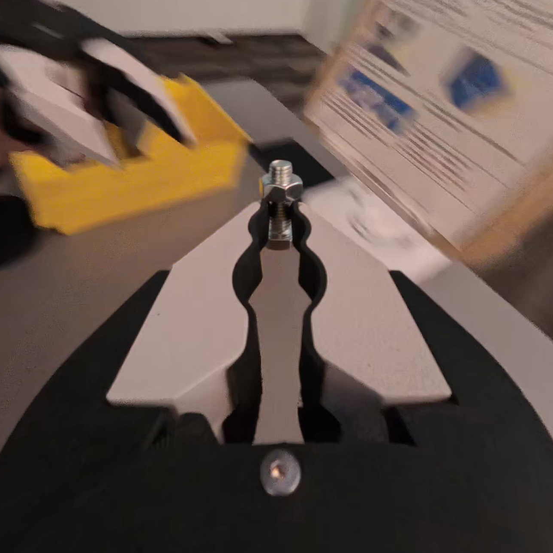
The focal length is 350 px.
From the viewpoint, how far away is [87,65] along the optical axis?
0.728 feet

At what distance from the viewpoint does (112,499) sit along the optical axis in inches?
2.08

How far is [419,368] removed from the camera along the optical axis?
71 mm

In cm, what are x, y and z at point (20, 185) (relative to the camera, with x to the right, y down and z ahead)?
(-38.0, -14.2, 51.1)

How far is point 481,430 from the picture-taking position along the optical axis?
0.062 m

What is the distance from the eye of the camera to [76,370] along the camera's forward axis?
0.073 metres

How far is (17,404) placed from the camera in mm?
357

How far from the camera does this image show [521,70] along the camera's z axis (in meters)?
0.307

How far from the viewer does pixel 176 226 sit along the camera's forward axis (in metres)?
0.515

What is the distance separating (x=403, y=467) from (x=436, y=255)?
573mm

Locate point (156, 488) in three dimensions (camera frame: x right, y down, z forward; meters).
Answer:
(-0.017, 0.029, 0.054)

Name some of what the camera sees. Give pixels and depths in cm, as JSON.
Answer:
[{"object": "bolt", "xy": [280, 221], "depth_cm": 14.2}]
